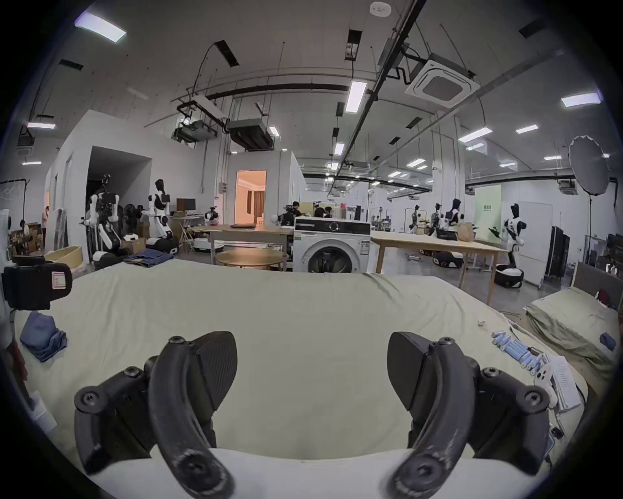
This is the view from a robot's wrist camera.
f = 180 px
What's the depth to the point at <435, 202>? I need it in m.
roughly 5.53 m
Say the depth of the point at <334, 258>. I need it in m.
roughly 1.45 m
camera to the point at <468, 202> distance pls
I need it in m.
roughly 4.91 m
Find the difference in distance from the camera, the point at <369, 124> versus the point at <159, 157>. I need it in m.
roughly 3.25 m
camera to the point at <376, 360> distance pls
I need it in m.
roughly 0.35 m
